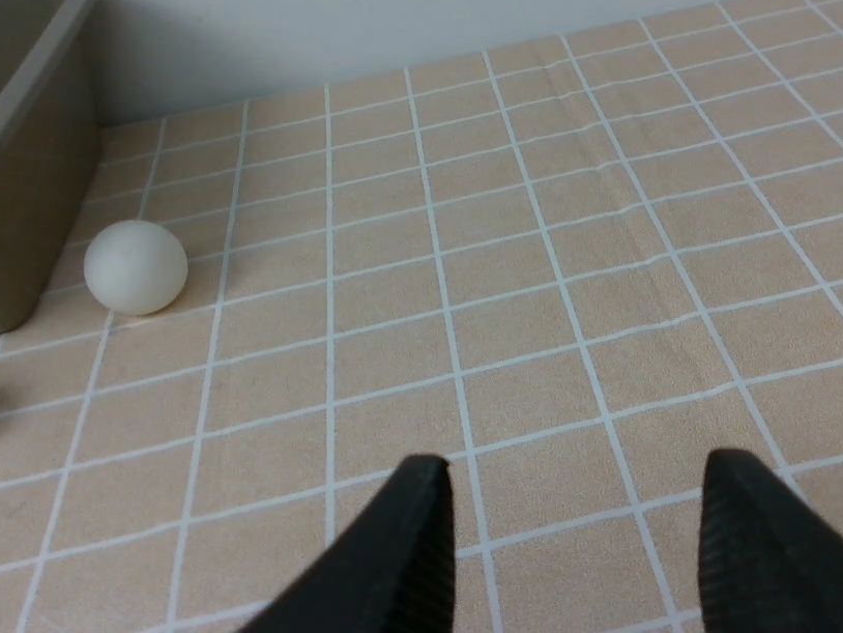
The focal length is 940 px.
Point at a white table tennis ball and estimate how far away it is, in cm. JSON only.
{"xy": [137, 253], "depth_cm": 38.8}
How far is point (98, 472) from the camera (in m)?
0.338
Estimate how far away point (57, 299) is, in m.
0.428
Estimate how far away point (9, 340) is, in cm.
40.9
